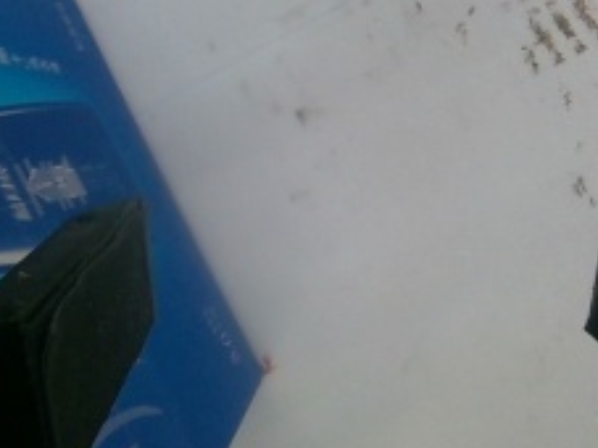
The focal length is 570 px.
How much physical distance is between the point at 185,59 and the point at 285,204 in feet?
0.299

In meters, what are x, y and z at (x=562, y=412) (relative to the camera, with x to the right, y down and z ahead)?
(0.139, 0.099, 0.302)

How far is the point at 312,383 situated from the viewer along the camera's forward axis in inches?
12.38

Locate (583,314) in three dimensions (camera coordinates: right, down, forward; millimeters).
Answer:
(146, 47, 292)

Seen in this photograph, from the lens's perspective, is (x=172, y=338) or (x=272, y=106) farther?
(x=272, y=106)

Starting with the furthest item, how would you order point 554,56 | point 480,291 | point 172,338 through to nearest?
1. point 480,291
2. point 554,56
3. point 172,338

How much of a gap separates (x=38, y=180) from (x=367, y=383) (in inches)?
7.82

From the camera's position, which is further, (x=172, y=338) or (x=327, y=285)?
(x=327, y=285)

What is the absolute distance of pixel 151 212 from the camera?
268mm

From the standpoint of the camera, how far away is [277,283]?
307 mm

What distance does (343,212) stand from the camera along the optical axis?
11.68 inches

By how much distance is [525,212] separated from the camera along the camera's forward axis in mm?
287

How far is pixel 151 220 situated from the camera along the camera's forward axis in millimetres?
265

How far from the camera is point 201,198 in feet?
0.996

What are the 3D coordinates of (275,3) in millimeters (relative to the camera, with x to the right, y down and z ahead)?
(-12, -111, 283)

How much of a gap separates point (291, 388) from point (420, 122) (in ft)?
0.518

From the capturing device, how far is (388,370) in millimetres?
308

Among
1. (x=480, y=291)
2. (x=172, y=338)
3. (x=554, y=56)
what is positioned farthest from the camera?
(x=480, y=291)

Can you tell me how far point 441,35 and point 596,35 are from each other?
7.5 cm

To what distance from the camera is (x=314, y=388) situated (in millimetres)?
315

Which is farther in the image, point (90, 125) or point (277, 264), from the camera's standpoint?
point (277, 264)

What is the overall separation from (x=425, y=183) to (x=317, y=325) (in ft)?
0.310

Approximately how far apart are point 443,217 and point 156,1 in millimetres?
184
